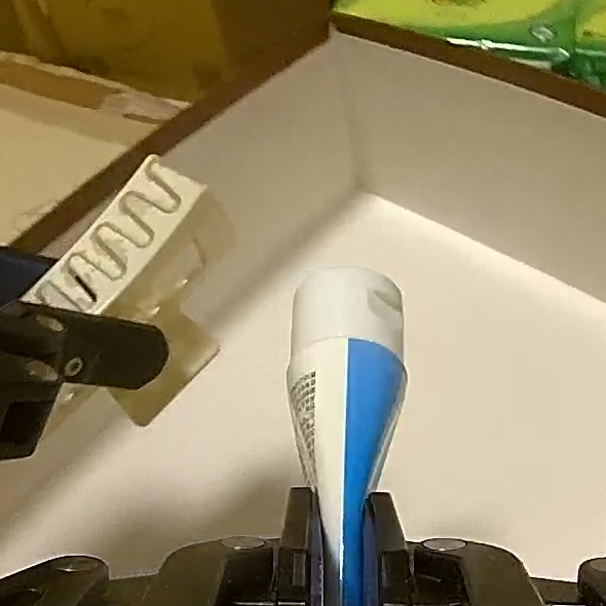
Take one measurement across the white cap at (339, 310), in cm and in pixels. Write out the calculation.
Real span: about 2.3 cm
Opposite edges: (293, 307), (401, 314)
Span in pixels = sqrt((401 - 293)^2 + (314 - 307)^2) = 108 px
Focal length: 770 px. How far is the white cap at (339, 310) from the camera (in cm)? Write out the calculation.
Depth = focal length * real span / span in pixels = 770 * 2.3 / 108 = 16.4 cm
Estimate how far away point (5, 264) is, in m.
0.21
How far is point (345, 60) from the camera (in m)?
0.37
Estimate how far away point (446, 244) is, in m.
0.41
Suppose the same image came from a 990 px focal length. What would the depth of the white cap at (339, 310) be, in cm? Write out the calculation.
Depth = focal length * real span / span in pixels = 990 * 2.3 / 108 = 21.1 cm
